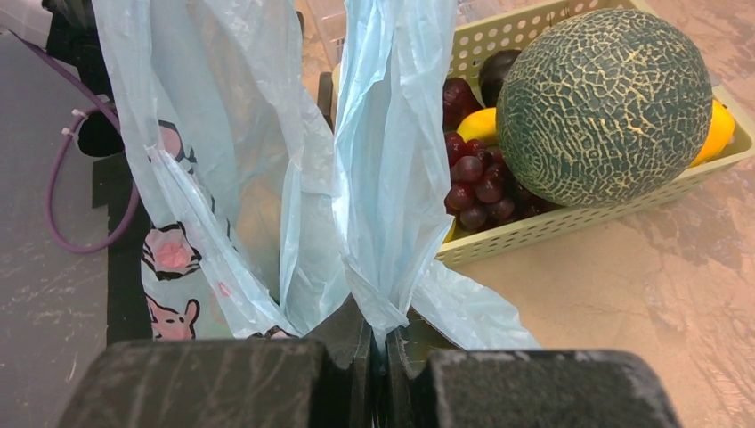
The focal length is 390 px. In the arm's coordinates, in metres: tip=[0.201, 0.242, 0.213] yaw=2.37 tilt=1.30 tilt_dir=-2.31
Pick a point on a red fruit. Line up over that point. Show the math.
Red fruit: at (459, 200)
Going straight down, the gripper lands at: (379, 287)
Gap right in the picture ≈ 0.046 m
Gap up in the picture ≈ 0.103 m
Picture right, in the arm's axes = (cos(yaw), sin(yaw)) = (cos(2.37), sin(2.37)) = (-0.717, 0.697)
Picture up, in the arm's axes = (-sin(yaw), cos(yaw)) = (-0.697, -0.717)
Move = gap right * picture right + gap up * picture up = 0.046 * (-0.717, 0.697) + 0.103 * (-0.697, -0.717) = (-0.105, -0.042) m
Target = tip + move = (0.201, 0.242) + (-0.105, -0.042) = (0.096, 0.200) m
Distance to move = sqrt((-0.105)^2 + (-0.042)^2) = 0.113 m
Lined up before the move (within 0.02 m)? 0.113 >= 0.02, so no
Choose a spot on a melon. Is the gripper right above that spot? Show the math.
Melon: at (604, 113)
Going straight down, the gripper lands at: (379, 287)
Gap right in the picture ≈ 0.112 m
Gap up in the picture ≈ 0.092 m
Picture right, in the arm's axes = (cos(yaw), sin(yaw)) = (cos(2.37), sin(2.37)) = (-0.717, 0.697)
Picture up, in the arm's axes = (-sin(yaw), cos(yaw)) = (-0.697, -0.717)
Move = gap right * picture right + gap up * picture up = 0.112 * (-0.717, 0.697) + 0.092 * (-0.697, -0.717) = (-0.144, 0.012) m
Target = tip + move = (0.201, 0.242) + (-0.144, 0.012) = (0.057, 0.254) m
Distance to move = sqrt((-0.144)^2 + 0.012^2) = 0.144 m
Lined up (within 0.02 m)? 0.144 >= 0.02, so no
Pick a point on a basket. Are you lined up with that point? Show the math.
Basket: at (504, 31)
Going straight down, the gripper lands at: (379, 287)
Gap right in the picture ≈ 0.107 m
Gap up in the picture ≈ 0.293 m
Picture right, in the arm's axes = (cos(yaw), sin(yaw)) = (cos(2.37), sin(2.37)) = (-0.717, 0.697)
Picture up, in the arm's axes = (-sin(yaw), cos(yaw)) = (-0.697, -0.717)
Move = gap right * picture right + gap up * picture up = 0.107 * (-0.717, 0.697) + 0.293 * (-0.697, -0.717) = (-0.281, -0.136) m
Target = tip + move = (0.201, 0.242) + (-0.281, -0.136) = (-0.080, 0.106) m
Distance to move = sqrt((-0.281)^2 + (-0.136)^2) = 0.312 m
Lined up (within 0.02 m)? 0.312 >= 0.02, so no
